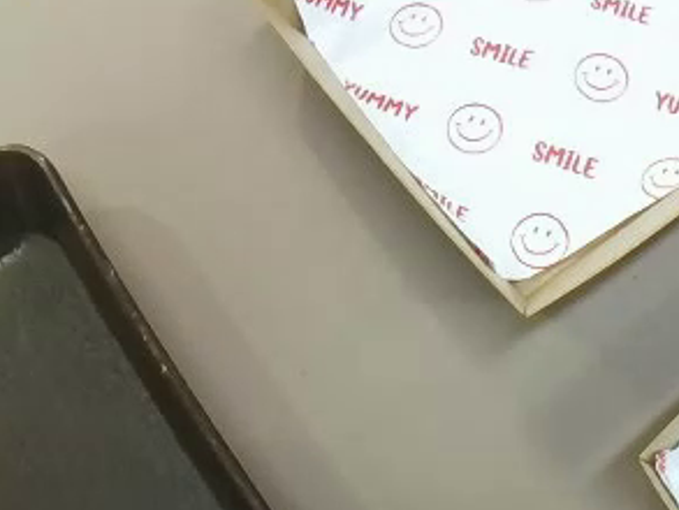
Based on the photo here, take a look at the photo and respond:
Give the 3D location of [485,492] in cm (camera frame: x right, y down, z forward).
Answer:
(4.2, 6.9, 23.6)

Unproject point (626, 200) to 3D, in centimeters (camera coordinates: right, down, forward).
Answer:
(8.9, -1.8, 25.3)

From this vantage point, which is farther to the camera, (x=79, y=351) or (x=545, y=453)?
(x=79, y=351)

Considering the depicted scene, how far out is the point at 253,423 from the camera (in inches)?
10.04

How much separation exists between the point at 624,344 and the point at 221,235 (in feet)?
0.436

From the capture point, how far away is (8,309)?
27.9 cm

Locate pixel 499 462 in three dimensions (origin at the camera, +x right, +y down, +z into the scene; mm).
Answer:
(47, 61, 238)

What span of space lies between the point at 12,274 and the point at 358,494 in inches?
5.62

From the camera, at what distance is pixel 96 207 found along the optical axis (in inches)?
11.31

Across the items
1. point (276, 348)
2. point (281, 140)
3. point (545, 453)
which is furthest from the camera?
point (281, 140)

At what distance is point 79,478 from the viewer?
256mm

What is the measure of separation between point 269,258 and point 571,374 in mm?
101

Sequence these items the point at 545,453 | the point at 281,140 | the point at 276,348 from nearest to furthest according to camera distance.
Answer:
1. the point at 545,453
2. the point at 276,348
3. the point at 281,140

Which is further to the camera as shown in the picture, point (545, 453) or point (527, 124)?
point (527, 124)

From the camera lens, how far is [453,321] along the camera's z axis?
0.829 feet

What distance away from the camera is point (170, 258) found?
27.6cm

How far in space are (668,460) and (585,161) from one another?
0.098 meters

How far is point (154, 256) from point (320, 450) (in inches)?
3.40

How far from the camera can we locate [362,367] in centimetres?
25.4

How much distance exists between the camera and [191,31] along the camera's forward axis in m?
0.301

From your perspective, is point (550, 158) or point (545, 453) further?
point (550, 158)

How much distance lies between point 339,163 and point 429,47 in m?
0.051

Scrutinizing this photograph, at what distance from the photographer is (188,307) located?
27.0 cm
